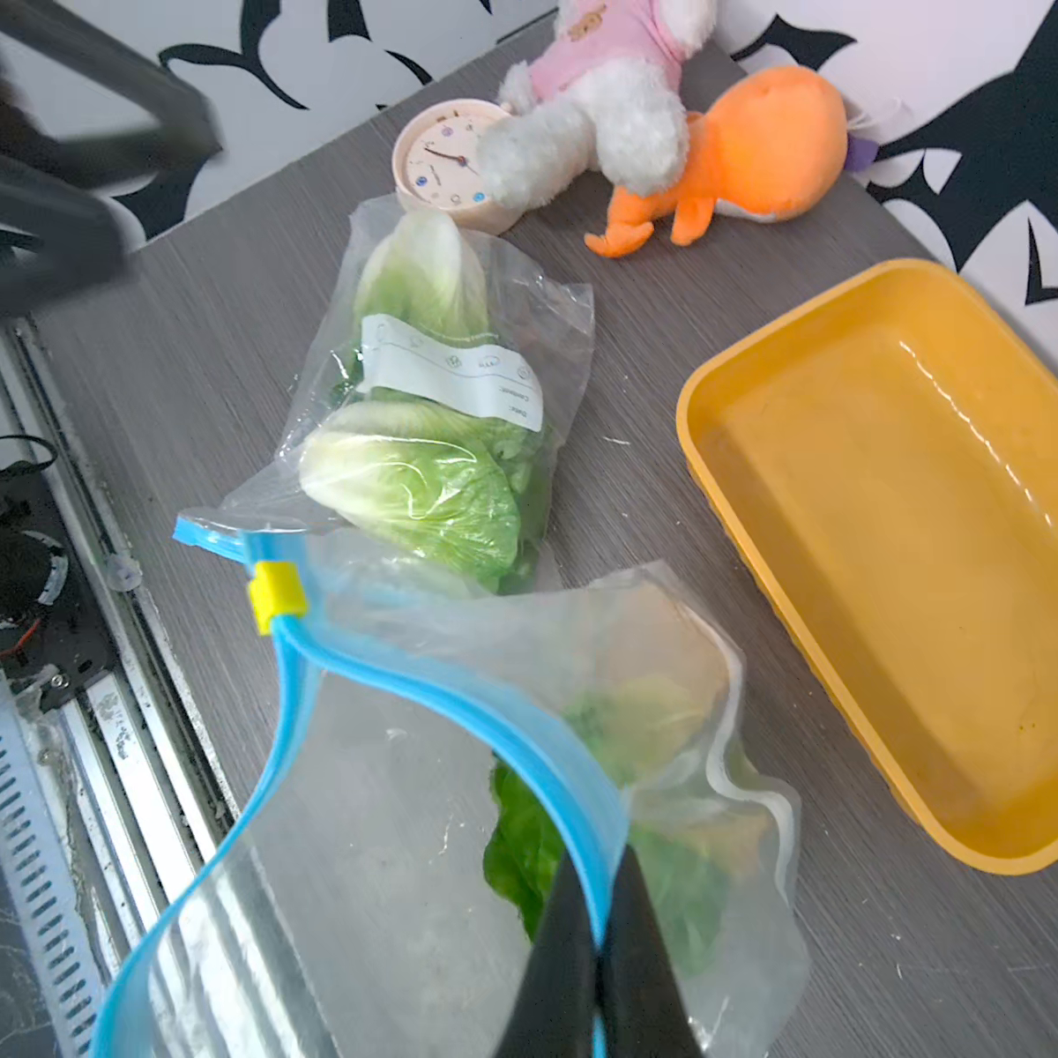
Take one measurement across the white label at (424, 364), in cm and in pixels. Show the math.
Real size ≈ 12.3 cm
Opposite edges: (360, 350), (541, 391)
Size in pixels = √((541 - 360)² + (391 - 350)²) = 186 px
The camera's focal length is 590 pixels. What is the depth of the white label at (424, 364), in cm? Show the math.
Distance = focal length · real size / size in pixels = 590 · 12.3 / 186 = 39.0 cm
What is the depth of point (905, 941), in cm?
37.7
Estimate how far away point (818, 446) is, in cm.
46.9
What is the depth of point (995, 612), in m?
0.424
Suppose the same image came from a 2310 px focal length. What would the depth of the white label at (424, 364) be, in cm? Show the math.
Distance = focal length · real size / size in pixels = 2310 · 12.3 / 186 = 152.8 cm
